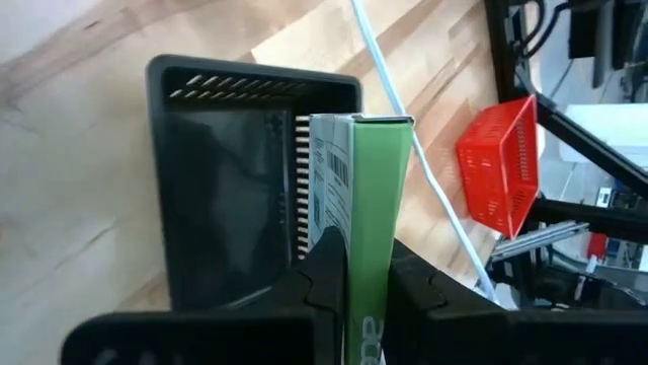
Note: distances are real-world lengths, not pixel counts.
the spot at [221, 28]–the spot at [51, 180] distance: 11.3 cm
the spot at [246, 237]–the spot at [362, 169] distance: 15.4 cm
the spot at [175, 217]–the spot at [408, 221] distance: 26.2 cm
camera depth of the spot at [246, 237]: 21.2 cm
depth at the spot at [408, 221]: 34.7 cm
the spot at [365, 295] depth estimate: 8.1 cm
